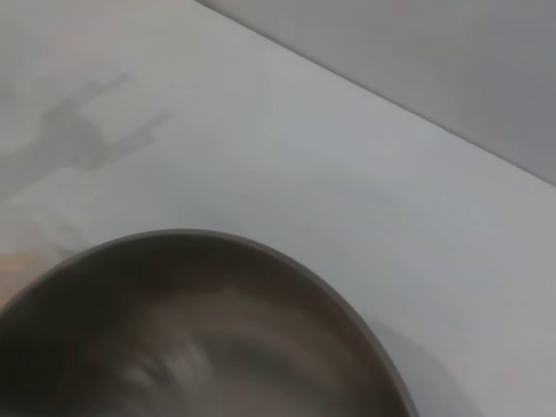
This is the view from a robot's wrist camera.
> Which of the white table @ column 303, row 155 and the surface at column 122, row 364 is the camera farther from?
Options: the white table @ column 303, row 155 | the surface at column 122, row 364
the white table @ column 303, row 155
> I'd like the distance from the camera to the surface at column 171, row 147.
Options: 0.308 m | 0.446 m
0.446 m
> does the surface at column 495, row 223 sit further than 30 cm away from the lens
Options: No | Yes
Yes
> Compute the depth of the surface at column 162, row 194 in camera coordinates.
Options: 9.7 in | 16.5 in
16.5 in
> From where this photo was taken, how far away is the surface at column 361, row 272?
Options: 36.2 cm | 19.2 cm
36.2 cm
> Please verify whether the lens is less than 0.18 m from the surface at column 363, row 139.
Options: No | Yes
No
